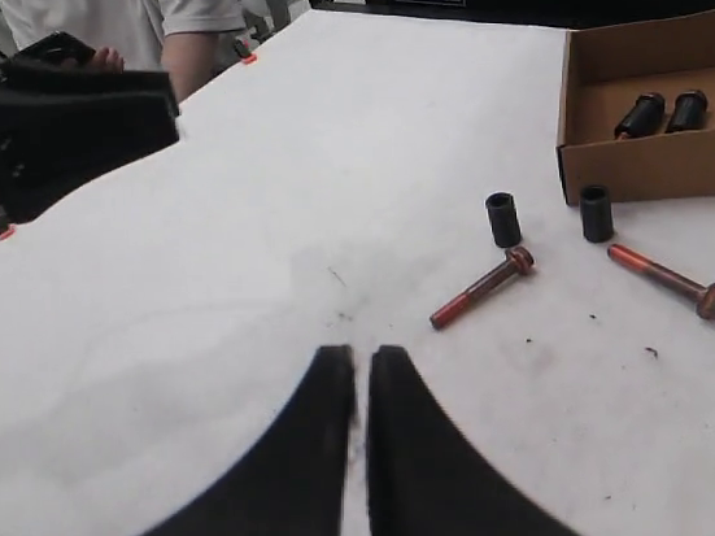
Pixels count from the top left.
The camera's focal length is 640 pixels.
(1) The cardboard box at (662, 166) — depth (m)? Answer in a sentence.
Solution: Along the camera's viewing axis, the cardboard box at (662, 166) is 0.39m out.
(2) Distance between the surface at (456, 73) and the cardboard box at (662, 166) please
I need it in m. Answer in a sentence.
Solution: The real-world distance between the surface at (456, 73) and the cardboard box at (662, 166) is approximately 0.26m.
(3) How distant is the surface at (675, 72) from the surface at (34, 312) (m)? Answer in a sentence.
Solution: The 3D distance between the surface at (34, 312) and the surface at (675, 72) comes to 0.56m.
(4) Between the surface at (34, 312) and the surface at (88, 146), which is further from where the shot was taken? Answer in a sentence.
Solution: Comparing the surface at (88, 146) with the surface at (34, 312), the object at greater depth is the surface at (34, 312).
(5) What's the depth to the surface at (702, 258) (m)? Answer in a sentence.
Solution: In camera coordinates, the surface at (702, 258) has a depth of 0.36m.
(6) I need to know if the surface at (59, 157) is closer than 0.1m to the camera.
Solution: No
